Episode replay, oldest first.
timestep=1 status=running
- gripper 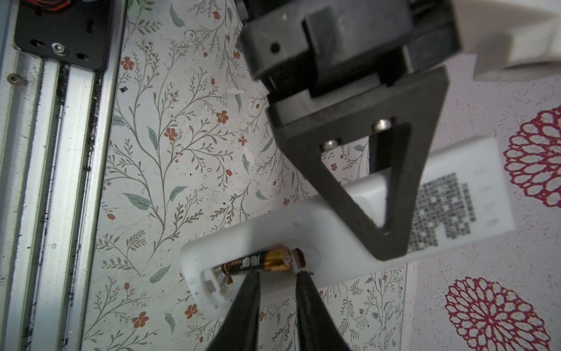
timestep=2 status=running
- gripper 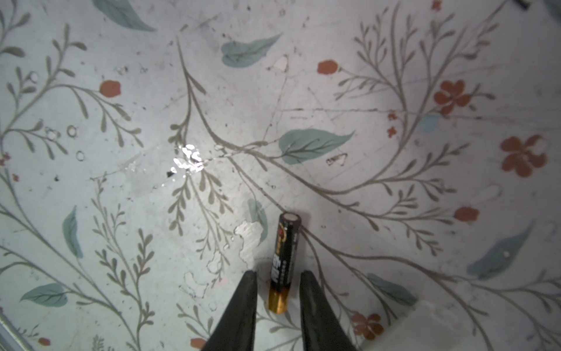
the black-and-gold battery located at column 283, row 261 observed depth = 86 millimeters
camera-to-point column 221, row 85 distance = 87 millimeters
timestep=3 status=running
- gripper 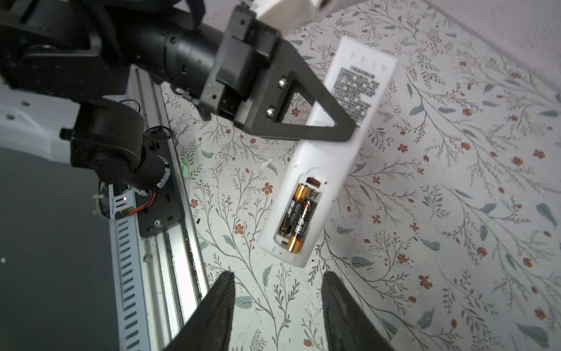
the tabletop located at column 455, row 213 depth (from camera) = 299 millimeters
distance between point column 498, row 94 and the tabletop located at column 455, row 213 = 267 millimeters
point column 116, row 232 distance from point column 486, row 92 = 724 millimeters
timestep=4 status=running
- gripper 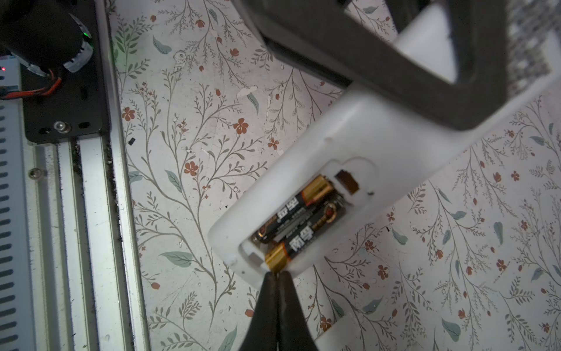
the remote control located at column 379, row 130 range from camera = 72 millimeters
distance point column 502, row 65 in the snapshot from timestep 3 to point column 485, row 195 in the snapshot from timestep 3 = 301 millimeters
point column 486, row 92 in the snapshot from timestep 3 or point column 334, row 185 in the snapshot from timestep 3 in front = Point column 334, row 185 in the snapshot from timestep 3
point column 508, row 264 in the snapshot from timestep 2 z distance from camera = 85 millimeters
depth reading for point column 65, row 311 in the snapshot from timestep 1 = 229 millimeters
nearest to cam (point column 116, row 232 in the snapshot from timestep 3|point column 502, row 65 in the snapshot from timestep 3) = Point column 116, row 232 in the snapshot from timestep 3
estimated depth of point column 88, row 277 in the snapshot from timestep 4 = 202 millimeters
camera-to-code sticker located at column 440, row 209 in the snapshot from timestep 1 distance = 97 millimeters
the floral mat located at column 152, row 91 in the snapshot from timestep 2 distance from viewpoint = 91 millimeters
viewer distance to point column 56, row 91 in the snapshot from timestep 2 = 96 millimeters
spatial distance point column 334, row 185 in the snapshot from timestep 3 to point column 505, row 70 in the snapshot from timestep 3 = 530 millimeters
